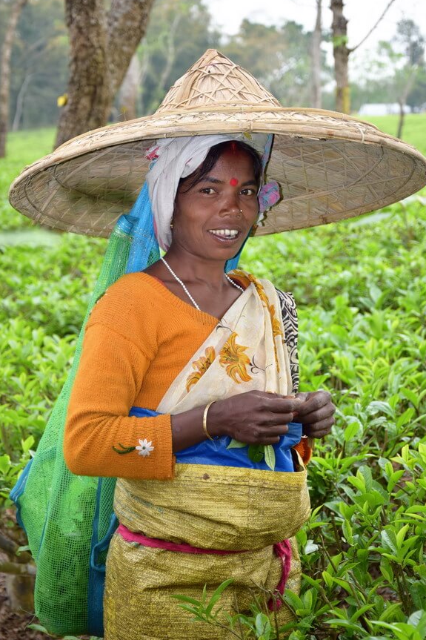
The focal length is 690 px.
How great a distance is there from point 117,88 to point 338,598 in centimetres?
544

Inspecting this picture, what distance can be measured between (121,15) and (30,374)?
3.96 metres

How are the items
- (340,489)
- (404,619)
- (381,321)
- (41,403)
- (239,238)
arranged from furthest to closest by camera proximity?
(381,321) → (41,403) → (340,489) → (239,238) → (404,619)

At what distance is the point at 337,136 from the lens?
1.52m

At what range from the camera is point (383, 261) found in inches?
189

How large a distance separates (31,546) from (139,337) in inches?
34.9

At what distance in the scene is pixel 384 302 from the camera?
4166 millimetres

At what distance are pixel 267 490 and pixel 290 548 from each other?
358 mm

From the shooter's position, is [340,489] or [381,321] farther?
[381,321]

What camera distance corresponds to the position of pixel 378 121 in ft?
110

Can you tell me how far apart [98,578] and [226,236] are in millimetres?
1016

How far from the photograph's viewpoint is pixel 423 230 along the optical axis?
19.6 feet

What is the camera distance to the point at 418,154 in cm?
174

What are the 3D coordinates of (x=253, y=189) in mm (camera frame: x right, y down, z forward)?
(103, -336, 1774)

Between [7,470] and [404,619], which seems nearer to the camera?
[404,619]

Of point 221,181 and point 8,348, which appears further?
point 8,348

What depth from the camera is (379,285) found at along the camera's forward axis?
4315 millimetres

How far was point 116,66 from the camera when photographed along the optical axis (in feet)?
20.8

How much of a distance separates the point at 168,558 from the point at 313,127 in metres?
1.04

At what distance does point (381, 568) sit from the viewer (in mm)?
1730

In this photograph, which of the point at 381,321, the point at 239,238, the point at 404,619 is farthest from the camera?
the point at 381,321

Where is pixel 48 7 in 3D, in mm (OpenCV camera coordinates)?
(-10168, -19329, 42591)

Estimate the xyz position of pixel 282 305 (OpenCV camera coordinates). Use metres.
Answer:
(0.19, -0.04, 1.87)
